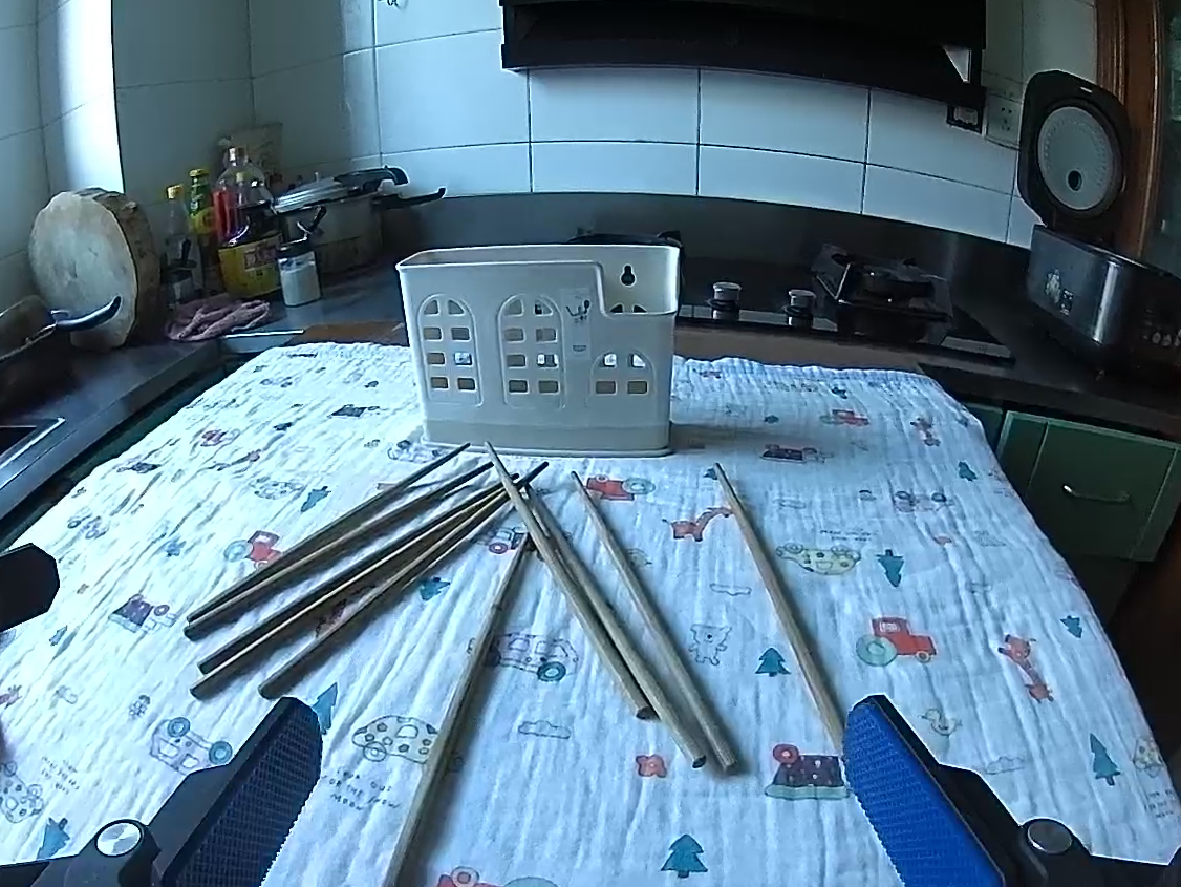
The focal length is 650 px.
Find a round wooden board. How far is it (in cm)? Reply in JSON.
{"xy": [91, 250], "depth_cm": 76.0}
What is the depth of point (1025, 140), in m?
0.772
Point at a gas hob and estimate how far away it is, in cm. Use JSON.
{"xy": [873, 292], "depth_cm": 88.4}
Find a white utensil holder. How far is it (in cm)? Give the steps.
Pixel: (542, 350)
Opposite edges: (412, 351), (673, 351)
Apparent span = 673 - 412 = 261 px
True span ≈ 18.7 cm
Distance from the camera = focal length * true span / apparent span = 650 * 18.7 / 261 = 46.6 cm
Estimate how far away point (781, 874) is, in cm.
20.4
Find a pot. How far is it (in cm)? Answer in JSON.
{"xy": [338, 213], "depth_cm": 105.8}
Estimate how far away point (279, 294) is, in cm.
100.9
